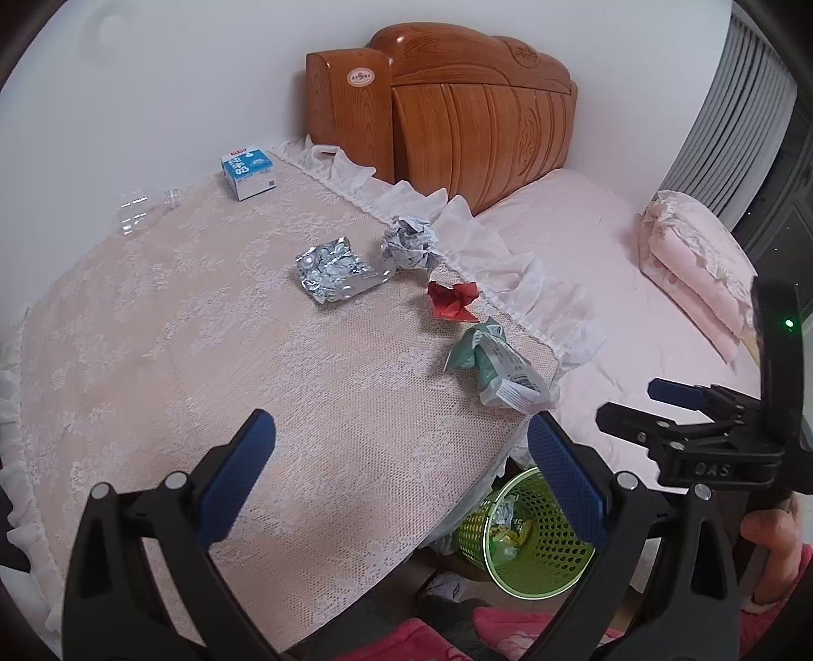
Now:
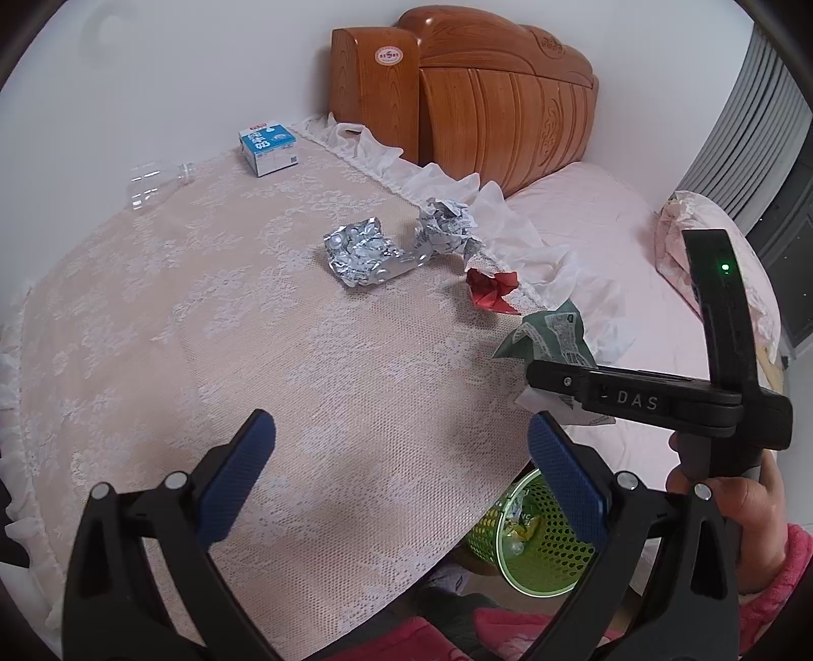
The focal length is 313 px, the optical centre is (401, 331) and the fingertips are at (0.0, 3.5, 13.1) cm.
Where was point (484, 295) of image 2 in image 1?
[447, 305]
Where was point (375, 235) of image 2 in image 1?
[345, 254]
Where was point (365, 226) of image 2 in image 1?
[334, 245]
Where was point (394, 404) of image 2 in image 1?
[361, 410]
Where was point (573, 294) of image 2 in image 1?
[539, 299]
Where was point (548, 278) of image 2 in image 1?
[512, 286]
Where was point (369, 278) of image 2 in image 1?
[335, 294]
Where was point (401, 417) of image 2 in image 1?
[367, 422]
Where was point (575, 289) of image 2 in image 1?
[541, 294]
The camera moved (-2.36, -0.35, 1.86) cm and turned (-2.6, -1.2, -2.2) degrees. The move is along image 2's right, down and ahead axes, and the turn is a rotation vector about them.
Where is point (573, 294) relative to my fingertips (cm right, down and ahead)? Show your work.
Match in image 1: (539, 299)
Lens distortion: too large to triangulate
Depth by eye ≈ 28.6 cm
Right of the camera ≈ 17.7 cm
Down from the camera ≈ -3.8 cm
Offset = (right, down, depth) - fingertips = (17.7, -3.8, 28.6) - (0.0, 3.5, 13.1) = (17.7, -7.3, 15.5) cm
Between the fingers? no
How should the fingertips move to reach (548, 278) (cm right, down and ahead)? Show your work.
Match in image 1: (512, 286)
Lens distortion: too large to triangulate
Depth by eye ≈ 29.2 cm
Right of the camera ≈ 15.0 cm
Down from the camera ≈ -5.4 cm
Offset = (right, down, depth) - fingertips = (15.0, -5.4, 29.2) - (0.0, 3.5, 13.1) = (15.0, -8.9, 16.1) cm
Between the fingers? no
